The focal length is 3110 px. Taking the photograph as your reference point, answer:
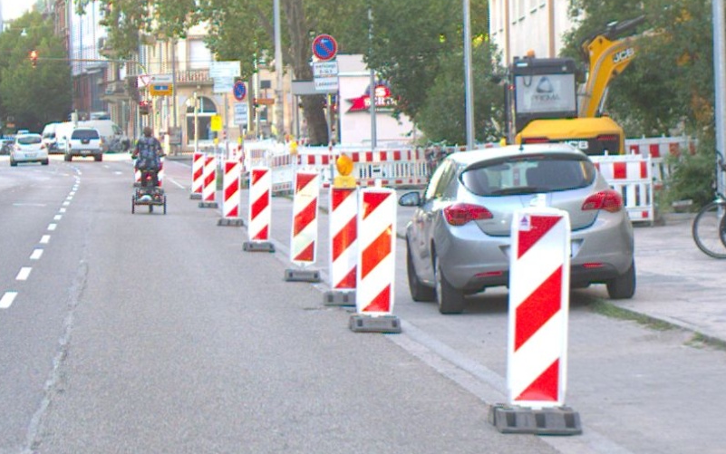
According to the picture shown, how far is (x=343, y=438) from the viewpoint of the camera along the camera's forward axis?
642 inches

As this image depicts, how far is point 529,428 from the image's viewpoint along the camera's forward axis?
16.7 m

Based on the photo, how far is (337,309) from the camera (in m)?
28.7

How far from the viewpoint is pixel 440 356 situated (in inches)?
893
